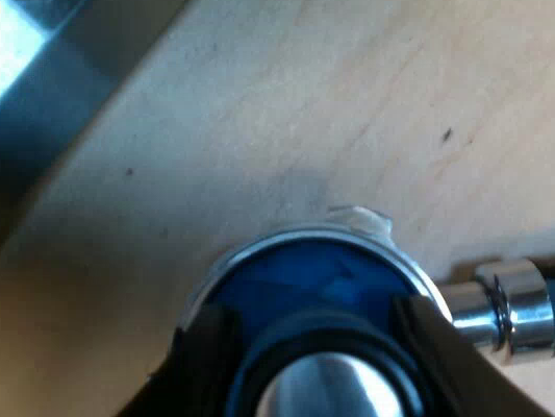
From where the picture was taken, the point at (x=128, y=333) is about 141mm away.
Looking through the camera, the point at (x=385, y=310) is about 118mm away.
Between the point at (x=322, y=338) and the point at (x=496, y=371), the distance is 24mm.
By my estimate, the point at (x=122, y=63) is 143mm from the camera.
Of the point at (x=186, y=103) and the point at (x=322, y=338), nearest the camera position is the point at (x=322, y=338).
The range from the camera to the point at (x=496, y=371) is 85mm.
